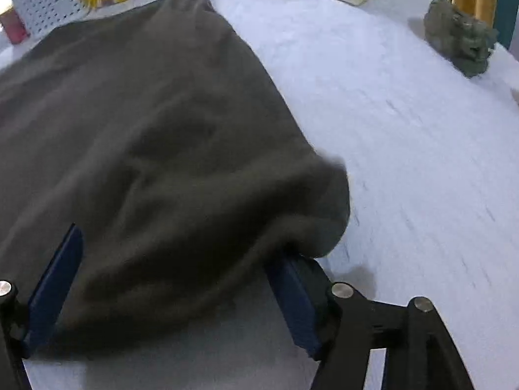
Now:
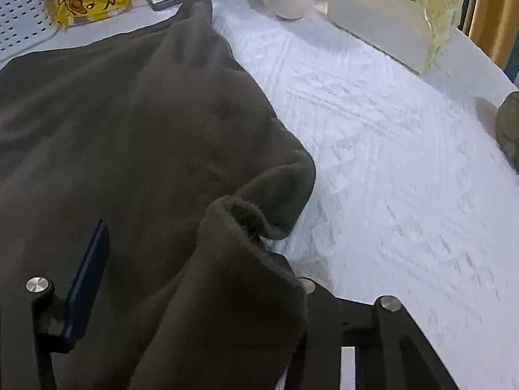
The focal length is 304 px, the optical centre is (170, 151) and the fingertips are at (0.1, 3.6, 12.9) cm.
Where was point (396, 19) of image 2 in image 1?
out of view
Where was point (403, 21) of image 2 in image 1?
out of view
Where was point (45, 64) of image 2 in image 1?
[69, 38]
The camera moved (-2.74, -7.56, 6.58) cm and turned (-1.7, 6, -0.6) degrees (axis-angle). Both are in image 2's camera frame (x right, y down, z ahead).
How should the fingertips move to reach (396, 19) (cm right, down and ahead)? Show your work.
In image 1: out of view, so can't triangulate
Estimated depth ≈ 14.0 cm
Right of the camera ≈ 14.4 cm
Down from the camera ≈ -8.4 cm
Offset = (right, down, depth) - fingertips = (14.4, -8.4, 14.0) - (0.1, 3.6, 12.9) = (14.3, -12.0, 1.1) cm
Would closing now pinch that exact spot? no
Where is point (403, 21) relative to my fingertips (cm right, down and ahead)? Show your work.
In image 1: out of view, so can't triangulate
Estimated depth ≈ 13.6 cm
Right of the camera ≈ 14.6 cm
Down from the camera ≈ -8.2 cm
Offset = (right, down, depth) - fingertips = (14.6, -8.2, 13.6) - (0.1, 3.6, 12.9) = (14.5, -11.8, 0.7) cm
Would closing now pinch that exact spot? no
